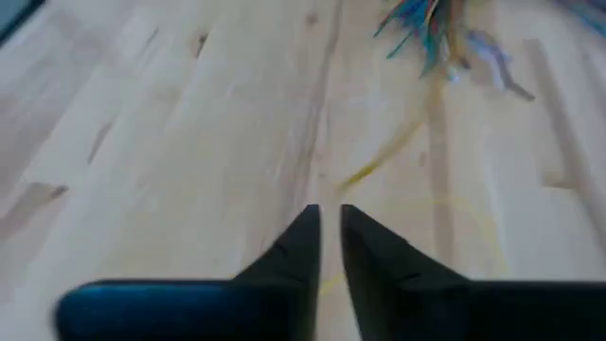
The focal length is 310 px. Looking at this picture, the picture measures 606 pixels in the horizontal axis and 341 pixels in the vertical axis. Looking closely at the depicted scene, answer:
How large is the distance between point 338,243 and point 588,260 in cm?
16.8

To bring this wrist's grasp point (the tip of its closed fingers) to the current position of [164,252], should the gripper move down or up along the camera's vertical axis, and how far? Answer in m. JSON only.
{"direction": "down", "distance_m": 0.036}

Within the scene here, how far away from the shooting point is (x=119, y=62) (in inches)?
11.06

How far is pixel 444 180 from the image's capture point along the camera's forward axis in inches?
9.08

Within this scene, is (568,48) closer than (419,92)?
No

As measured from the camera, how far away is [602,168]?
24.1cm

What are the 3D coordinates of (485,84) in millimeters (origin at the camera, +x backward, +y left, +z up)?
(-282, -169, 77)

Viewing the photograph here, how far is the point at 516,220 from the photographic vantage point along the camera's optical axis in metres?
0.217

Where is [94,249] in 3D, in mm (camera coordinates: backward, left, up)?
(-197, 134, -53)

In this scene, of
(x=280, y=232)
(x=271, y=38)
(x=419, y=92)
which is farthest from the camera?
(x=271, y=38)

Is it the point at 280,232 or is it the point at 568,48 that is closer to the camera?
the point at 280,232

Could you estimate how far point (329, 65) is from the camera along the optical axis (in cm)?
28.8

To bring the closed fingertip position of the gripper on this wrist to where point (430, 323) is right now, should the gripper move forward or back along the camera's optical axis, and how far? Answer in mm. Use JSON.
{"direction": "back", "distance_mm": 62}

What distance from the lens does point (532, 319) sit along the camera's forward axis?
3.5 centimetres

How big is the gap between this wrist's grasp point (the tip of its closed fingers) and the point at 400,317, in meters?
0.053

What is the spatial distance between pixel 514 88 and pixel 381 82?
125mm

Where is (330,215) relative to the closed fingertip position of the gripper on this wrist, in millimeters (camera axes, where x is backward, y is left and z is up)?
(-105, -10, -15)

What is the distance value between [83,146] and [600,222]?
1.265ft

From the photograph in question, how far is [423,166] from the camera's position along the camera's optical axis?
0.775 ft

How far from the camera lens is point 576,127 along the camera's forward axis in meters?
0.261

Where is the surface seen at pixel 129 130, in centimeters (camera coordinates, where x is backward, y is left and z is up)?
(-24.4, 13.8, 3.0)

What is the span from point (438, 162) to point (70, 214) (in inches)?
10.56

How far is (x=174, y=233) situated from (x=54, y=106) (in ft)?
0.529

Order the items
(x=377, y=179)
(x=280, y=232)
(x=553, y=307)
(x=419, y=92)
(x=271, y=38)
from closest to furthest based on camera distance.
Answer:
(x=553, y=307), (x=280, y=232), (x=377, y=179), (x=419, y=92), (x=271, y=38)

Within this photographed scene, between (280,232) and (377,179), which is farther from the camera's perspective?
(377,179)

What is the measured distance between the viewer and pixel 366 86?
0.276 meters

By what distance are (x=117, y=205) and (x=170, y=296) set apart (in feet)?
0.694
